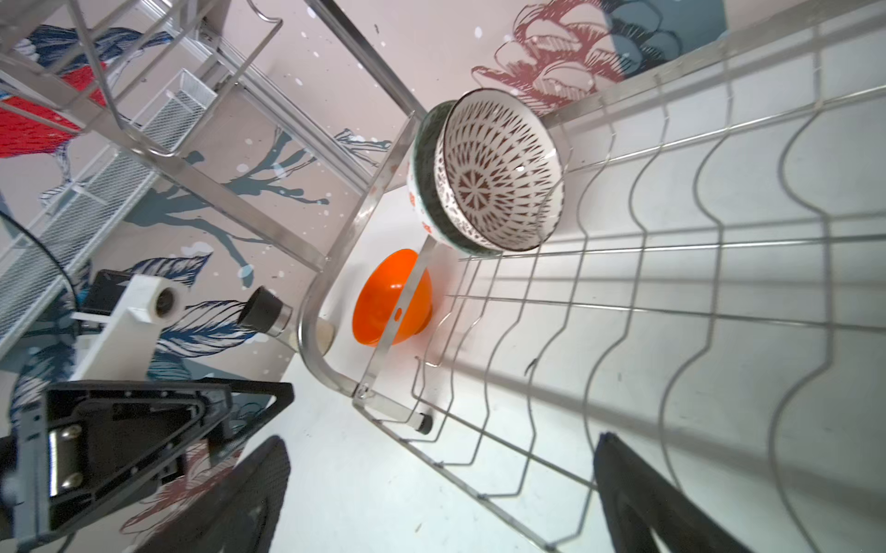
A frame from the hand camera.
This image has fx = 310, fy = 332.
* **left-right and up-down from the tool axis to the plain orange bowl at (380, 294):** left by 0.073 m, down by 0.112 m
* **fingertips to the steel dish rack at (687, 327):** 0.179 m
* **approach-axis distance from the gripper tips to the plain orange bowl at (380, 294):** 0.276 m
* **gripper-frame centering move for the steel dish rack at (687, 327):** right by 0.152 m, down by 0.026 m
